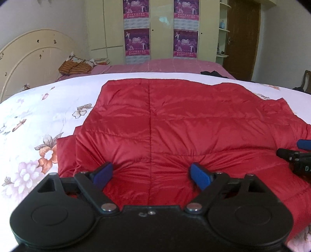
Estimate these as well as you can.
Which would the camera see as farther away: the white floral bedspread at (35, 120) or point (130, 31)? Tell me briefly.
The more distant is point (130, 31).
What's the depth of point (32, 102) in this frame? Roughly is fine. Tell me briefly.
It's 32 cm away.
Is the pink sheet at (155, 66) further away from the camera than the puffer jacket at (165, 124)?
Yes.
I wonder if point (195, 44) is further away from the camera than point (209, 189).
Yes.
